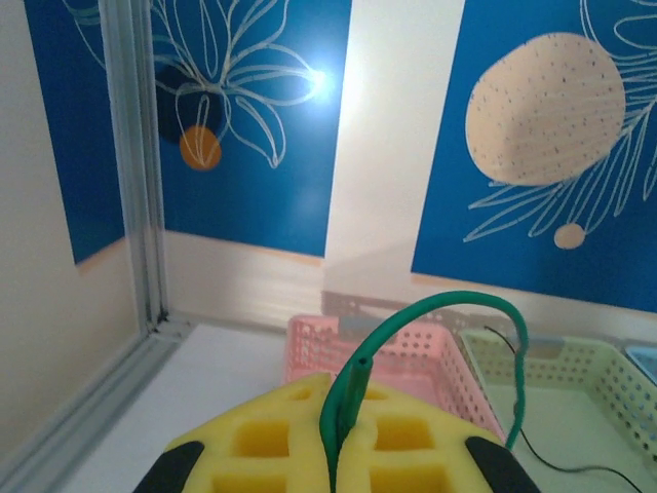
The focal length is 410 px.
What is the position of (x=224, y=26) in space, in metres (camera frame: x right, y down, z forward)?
(-0.127, -0.265, 0.484)

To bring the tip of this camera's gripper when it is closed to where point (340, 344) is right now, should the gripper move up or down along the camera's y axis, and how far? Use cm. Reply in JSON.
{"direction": "down", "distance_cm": 9.5}

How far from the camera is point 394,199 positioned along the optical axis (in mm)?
533

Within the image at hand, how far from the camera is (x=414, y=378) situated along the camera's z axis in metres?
0.55

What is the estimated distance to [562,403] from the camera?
53.4 cm

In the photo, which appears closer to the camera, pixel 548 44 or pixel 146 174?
pixel 548 44

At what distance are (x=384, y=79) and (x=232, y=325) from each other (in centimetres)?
43.1

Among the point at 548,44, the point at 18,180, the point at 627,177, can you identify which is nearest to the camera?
the point at 18,180

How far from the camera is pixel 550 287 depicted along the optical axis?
0.54 metres

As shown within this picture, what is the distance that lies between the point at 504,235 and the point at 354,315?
242 millimetres

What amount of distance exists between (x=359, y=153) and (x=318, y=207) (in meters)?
0.09

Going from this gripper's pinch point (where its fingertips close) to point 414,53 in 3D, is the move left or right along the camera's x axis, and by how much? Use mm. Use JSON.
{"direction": "right", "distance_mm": 96}

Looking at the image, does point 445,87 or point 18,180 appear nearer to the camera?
point 18,180

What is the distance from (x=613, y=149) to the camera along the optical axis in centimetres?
46.4

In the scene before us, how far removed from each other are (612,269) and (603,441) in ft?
0.69

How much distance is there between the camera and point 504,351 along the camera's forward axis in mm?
532

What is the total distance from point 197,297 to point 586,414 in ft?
1.90

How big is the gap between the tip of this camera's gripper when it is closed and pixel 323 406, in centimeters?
1.9

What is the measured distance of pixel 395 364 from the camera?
545 mm

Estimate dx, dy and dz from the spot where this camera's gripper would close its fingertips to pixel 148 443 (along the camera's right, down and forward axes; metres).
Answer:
(-0.194, 0.175, 0.331)

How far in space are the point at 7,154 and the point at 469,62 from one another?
484mm

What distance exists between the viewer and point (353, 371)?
0.08 metres

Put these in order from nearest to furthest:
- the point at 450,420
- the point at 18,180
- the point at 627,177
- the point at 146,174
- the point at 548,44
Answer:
the point at 450,420 < the point at 18,180 < the point at 548,44 < the point at 627,177 < the point at 146,174

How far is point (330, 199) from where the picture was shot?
1.801ft

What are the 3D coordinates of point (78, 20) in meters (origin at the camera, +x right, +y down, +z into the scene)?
(-0.267, -0.241, 0.426)

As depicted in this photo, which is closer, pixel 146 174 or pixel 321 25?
pixel 321 25

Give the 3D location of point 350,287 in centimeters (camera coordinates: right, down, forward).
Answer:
(3.2, 6.1, 59.6)
